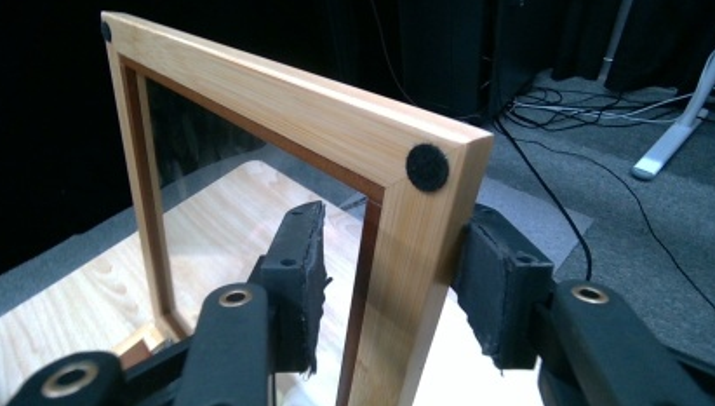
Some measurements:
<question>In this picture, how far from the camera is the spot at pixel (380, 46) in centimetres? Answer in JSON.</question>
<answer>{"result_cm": 142.5}</answer>
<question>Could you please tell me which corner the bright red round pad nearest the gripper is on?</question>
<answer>The round pad nearest the gripper is black rather than red, and it is on the frame's upper right corner.</answer>
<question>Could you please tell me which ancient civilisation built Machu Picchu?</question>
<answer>The Inca</answer>
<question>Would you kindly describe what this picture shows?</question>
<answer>A dark robotic gripper is holding a light wooden frame with a clear pane above a pale wood-grain surface, with cables on a grey carpet in the background.</answer>
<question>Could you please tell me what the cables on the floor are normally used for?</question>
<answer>They are normally used to carry electrical power or data between devices.</answer>
